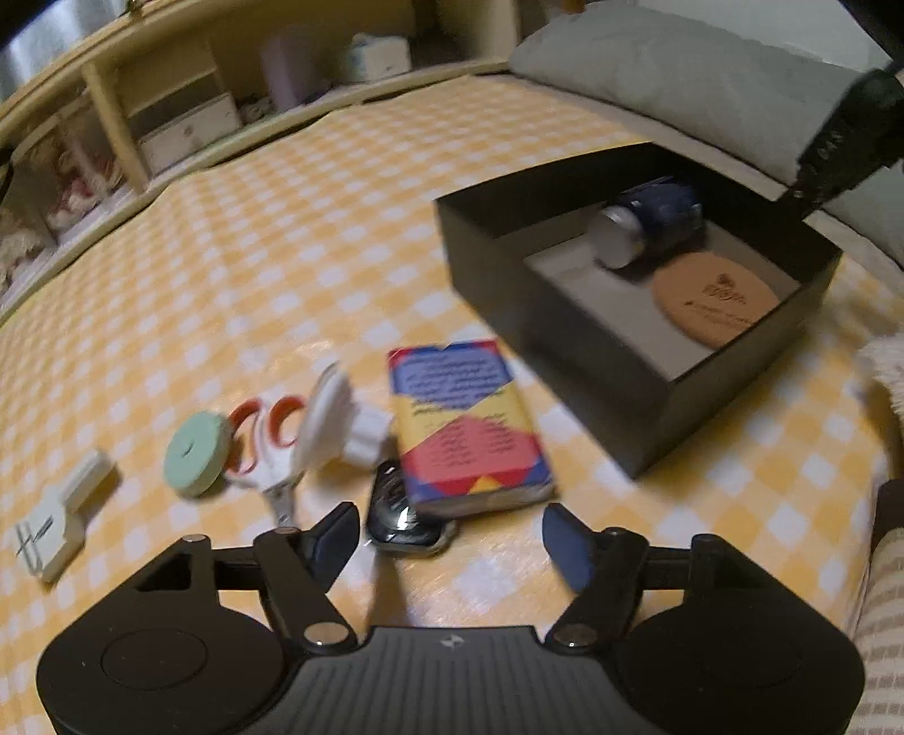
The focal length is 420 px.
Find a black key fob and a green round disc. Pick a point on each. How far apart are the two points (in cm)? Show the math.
Black key fob: at (394, 527), depth ≈ 16.9 cm
Green round disc: at (199, 448), depth ≈ 19.8 cm
Difference in the image plane ≈ 11.6 cm
Depth difference = 19.8 - 16.9 = 2.9 cm
Straight-line distance = sqrt(difference in the image plane^2 + depth difference^2) = sqrt(11.6^2 + 2.9^2) = 12.0 cm
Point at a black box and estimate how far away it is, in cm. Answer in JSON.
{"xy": [638, 411], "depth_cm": 14.7}
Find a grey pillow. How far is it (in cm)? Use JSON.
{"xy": [711, 106], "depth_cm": 35.7}
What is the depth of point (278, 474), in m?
0.199
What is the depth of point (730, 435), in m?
0.179
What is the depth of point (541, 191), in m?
0.246
